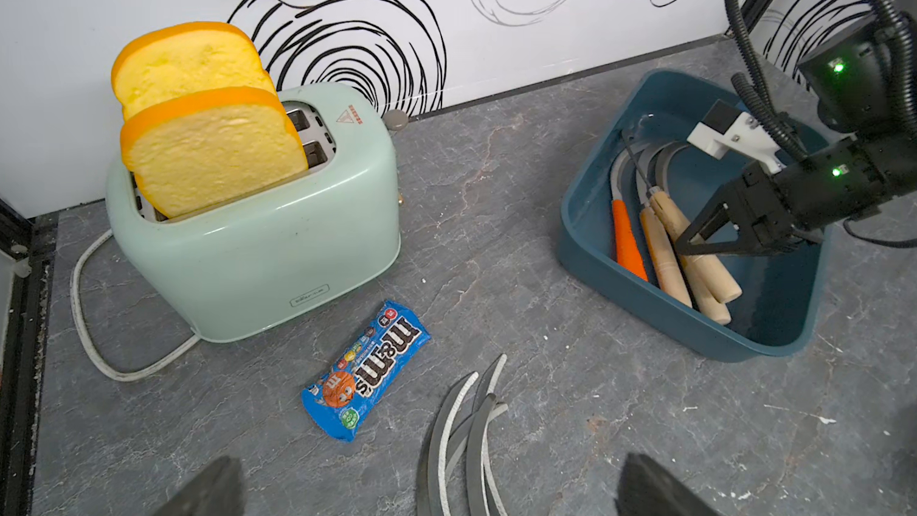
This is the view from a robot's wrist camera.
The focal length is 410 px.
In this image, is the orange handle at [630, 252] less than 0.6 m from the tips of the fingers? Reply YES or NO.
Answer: YES
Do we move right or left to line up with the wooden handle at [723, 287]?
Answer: right
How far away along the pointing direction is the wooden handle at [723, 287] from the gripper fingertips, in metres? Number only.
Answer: 0.288
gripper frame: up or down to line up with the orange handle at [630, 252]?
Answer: down
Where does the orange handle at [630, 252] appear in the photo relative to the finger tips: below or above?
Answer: above
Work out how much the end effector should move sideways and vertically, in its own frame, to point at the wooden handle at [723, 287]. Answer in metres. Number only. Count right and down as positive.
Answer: [0.299, 0.141]
